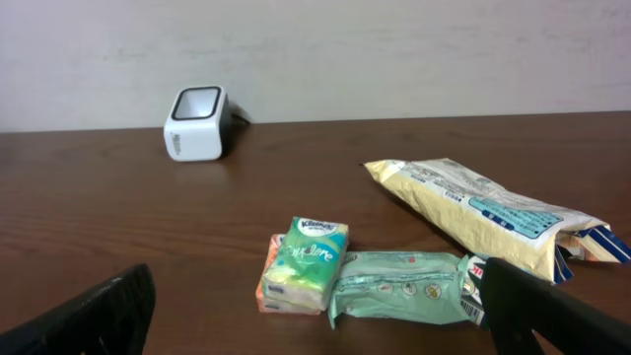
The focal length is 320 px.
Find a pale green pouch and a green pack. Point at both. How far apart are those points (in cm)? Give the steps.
Pale green pouch: pixel (401, 285), depth ≈ 24.9 cm
Green pack: pixel (301, 275), depth ≈ 24.1 cm
Offset in the image plane ≈ 7.9 cm
Depth offset = 24.9 − 24.1 = 0.8 cm
Total distance = √(offset in the image plane² + depth offset²) = √(7.9² + 0.8²) = 7.9 cm
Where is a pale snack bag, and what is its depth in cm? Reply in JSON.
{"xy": [509, 227], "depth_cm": 24.4}
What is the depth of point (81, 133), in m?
0.666
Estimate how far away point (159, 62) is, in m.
0.579
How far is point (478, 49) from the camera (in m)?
0.534
